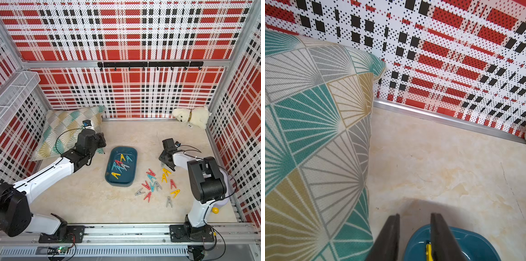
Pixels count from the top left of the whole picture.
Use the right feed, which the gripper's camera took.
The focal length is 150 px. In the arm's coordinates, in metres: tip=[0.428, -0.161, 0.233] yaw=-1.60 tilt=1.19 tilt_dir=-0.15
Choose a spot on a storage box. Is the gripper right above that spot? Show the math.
Storage box: at (476, 246)
Spot straight below the gripper: (373, 255)
Gap right in the picture ≈ 0.176 m
Gap up in the picture ≈ 0.013 m
Picture right, in the arm's axes = (cos(yaw), sin(yaw)) = (cos(-1.60), sin(-1.60)) = (-0.029, -1.000)
Picture up, in the arm's axes = (-sin(yaw), cos(yaw)) = (1.000, -0.029)
Move = gap right × picture right + gap up × picture up = 0.176 × (-0.029, -1.000) + 0.013 × (1.000, -0.029) = (0.008, -0.176) m
New position = tip + move = (0.428, -0.161) + (0.008, -0.176) = (0.436, -0.337) m
Length of the move = √(0.008² + (-0.176)²) = 0.176 m
Lined up (within 0.02 m)? 0.176 ≥ 0.02, so no
